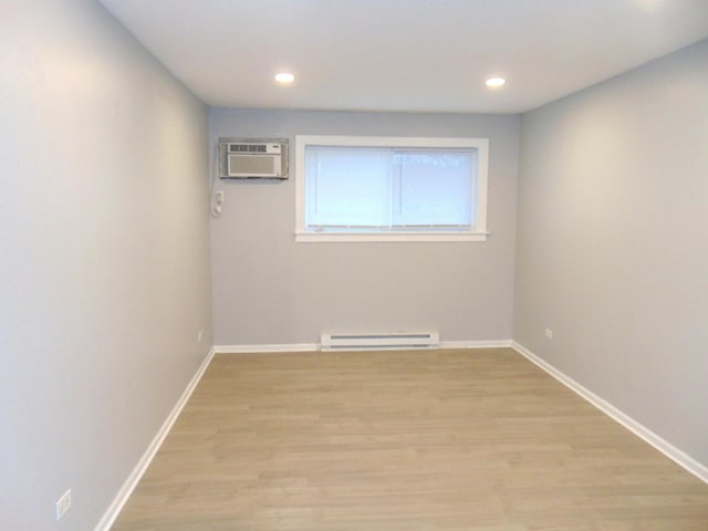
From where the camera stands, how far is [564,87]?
3.54 m

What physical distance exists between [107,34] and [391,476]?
2.67m

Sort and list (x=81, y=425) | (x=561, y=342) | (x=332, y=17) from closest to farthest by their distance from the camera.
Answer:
1. (x=81, y=425)
2. (x=332, y=17)
3. (x=561, y=342)

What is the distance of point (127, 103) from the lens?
2426mm

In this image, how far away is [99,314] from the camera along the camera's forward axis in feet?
6.75

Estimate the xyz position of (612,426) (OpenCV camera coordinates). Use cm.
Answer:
(176, 110, 311)

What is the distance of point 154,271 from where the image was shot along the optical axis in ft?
9.25

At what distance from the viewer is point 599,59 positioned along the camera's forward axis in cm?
284

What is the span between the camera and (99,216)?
81.2 inches

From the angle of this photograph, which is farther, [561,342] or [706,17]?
[561,342]

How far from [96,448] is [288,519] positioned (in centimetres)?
93

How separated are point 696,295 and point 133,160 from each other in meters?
3.22

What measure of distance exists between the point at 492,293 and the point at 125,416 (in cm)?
366

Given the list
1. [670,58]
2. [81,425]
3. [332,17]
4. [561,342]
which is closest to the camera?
[81,425]

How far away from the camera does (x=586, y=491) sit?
7.84 feet

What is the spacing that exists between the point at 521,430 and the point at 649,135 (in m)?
2.09

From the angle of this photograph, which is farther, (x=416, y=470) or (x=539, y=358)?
(x=539, y=358)

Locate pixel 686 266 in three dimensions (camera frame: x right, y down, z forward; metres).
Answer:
(1.92, 0.00, 2.63)

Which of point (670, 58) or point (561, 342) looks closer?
point (670, 58)

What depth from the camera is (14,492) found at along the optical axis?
1.46 metres

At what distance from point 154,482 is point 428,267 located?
3.16 m

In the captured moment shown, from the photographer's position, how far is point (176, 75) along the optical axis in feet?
10.6

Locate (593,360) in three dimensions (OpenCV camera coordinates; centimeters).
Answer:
(184, 73, 350)
